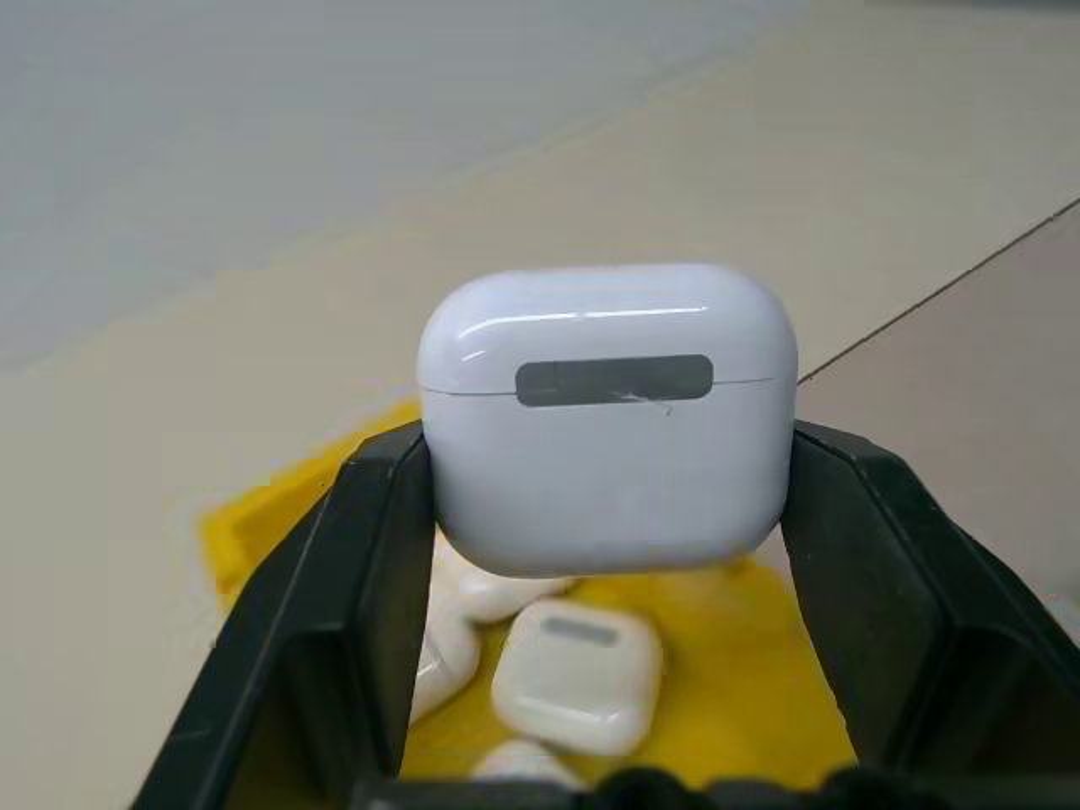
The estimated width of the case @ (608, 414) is 5 centimeters.
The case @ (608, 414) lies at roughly 8 centimeters from the camera.
